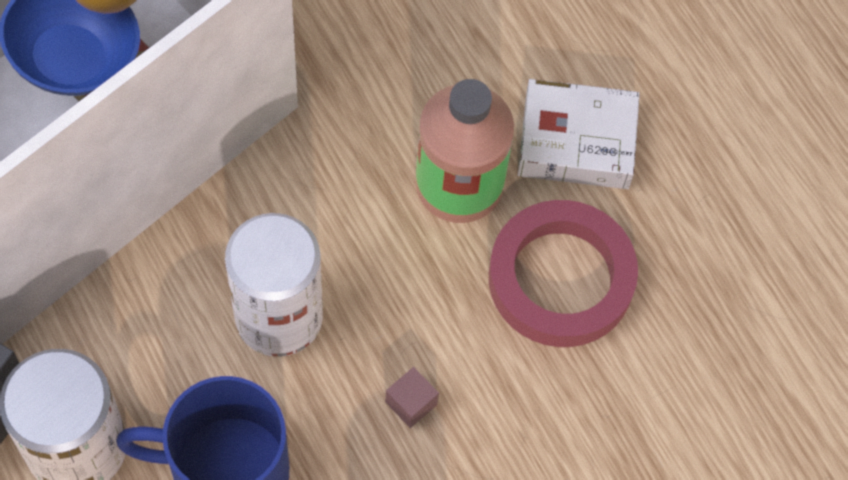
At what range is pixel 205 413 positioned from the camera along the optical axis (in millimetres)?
1284

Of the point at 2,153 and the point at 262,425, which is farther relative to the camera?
the point at 2,153

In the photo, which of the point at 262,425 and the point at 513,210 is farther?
the point at 513,210

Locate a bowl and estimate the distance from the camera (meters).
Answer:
[67,44], 1.327 meters

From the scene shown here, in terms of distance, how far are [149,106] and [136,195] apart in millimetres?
109

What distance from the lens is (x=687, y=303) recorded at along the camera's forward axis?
1.37 meters

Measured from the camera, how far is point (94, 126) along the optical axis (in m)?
1.19

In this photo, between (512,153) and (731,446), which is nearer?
(731,446)

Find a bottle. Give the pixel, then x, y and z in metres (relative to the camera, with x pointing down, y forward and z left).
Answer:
(463, 151), at (-0.064, 1.290, -0.029)

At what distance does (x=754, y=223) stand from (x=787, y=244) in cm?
3.0

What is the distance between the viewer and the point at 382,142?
141.1 centimetres

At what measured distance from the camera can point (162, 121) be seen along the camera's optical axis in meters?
1.26

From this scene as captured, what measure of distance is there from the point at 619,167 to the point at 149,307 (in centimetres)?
37.5

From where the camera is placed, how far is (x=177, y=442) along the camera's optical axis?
4.170 feet

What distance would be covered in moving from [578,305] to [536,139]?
134mm

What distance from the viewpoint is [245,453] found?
1301 mm

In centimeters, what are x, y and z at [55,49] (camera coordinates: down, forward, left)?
(-14.1, 132.3, 27.3)

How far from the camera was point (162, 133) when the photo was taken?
1274 millimetres

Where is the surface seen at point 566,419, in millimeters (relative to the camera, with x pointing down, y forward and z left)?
(133, 1325, -106)
